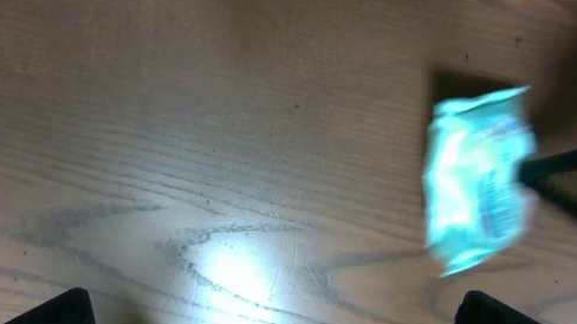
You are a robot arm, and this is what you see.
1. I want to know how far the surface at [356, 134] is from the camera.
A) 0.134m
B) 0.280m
B
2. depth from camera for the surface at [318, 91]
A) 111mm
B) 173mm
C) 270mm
C
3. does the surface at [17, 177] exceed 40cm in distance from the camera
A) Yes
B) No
B
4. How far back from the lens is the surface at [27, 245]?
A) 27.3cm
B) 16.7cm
A
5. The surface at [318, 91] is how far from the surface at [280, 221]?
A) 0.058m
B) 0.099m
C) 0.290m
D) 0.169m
B
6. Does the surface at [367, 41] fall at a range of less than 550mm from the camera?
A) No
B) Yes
B
